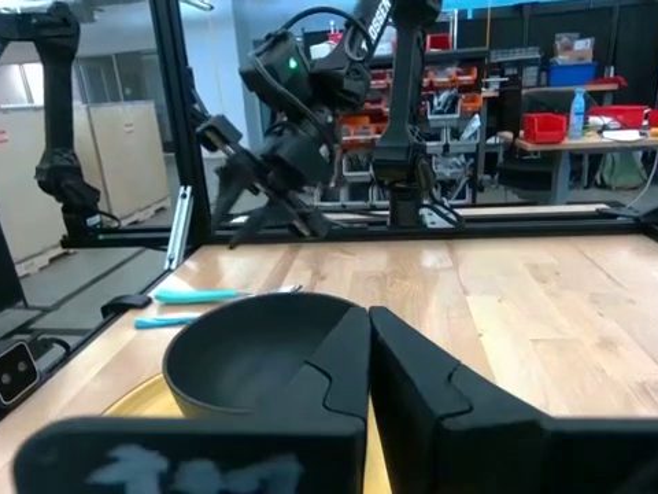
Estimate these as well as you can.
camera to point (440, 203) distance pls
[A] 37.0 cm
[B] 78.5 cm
B
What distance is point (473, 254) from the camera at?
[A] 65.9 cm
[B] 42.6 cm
A
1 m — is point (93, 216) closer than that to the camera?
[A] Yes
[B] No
A
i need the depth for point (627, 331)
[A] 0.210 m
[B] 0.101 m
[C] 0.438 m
C
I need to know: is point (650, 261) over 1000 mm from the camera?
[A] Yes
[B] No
B
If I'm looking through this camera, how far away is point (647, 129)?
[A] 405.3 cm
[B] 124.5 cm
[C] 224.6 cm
C
